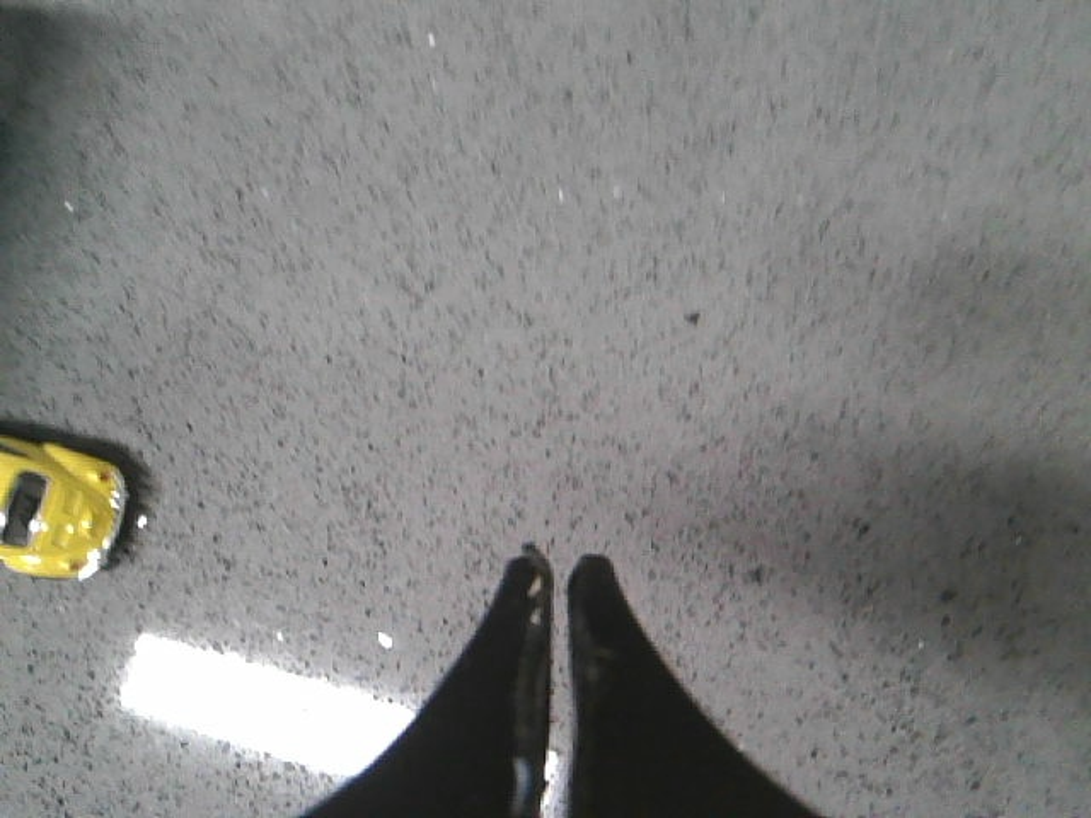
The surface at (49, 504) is 2.7 cm above the table.
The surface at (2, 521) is 3.5 cm above the table.
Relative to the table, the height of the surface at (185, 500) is 0.0 cm.
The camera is 29.7 cm above the table.
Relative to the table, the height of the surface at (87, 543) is 1.6 cm.
